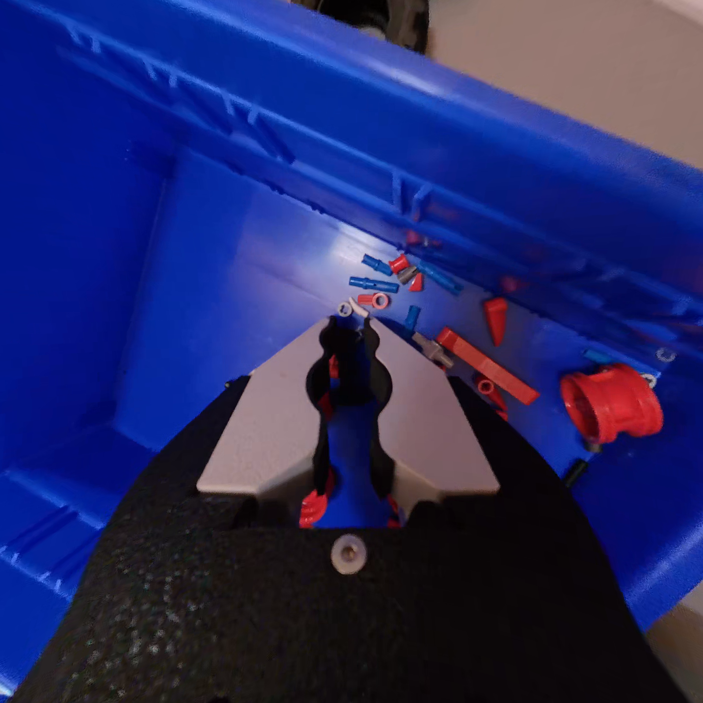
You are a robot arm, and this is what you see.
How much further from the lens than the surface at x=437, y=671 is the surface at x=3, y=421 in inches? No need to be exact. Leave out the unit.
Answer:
4
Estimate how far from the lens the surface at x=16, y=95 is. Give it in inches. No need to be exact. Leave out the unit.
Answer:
4
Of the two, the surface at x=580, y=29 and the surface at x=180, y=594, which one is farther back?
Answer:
surface at x=580, y=29
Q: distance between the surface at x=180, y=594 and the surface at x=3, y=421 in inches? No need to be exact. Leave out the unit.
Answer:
7
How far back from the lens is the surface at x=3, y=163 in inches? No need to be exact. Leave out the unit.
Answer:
4
